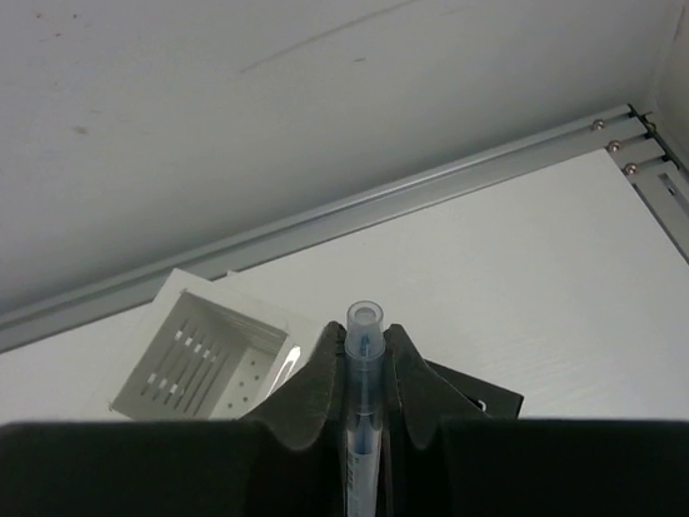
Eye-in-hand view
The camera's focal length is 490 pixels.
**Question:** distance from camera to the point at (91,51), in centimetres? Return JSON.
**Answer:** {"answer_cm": 33.7}

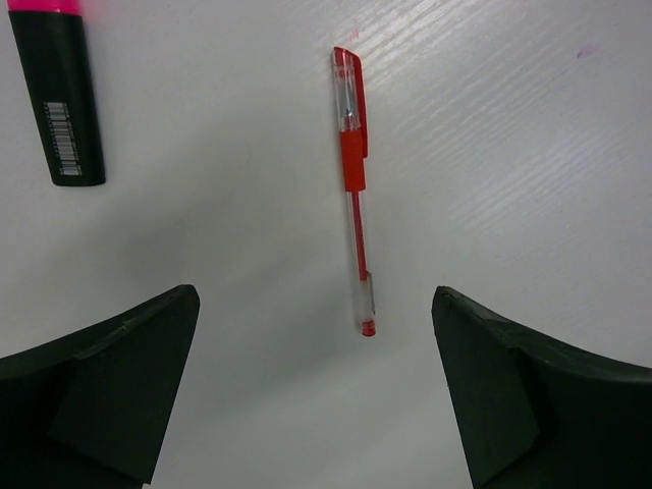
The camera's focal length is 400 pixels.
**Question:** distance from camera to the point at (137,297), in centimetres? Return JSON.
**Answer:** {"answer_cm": 21.8}

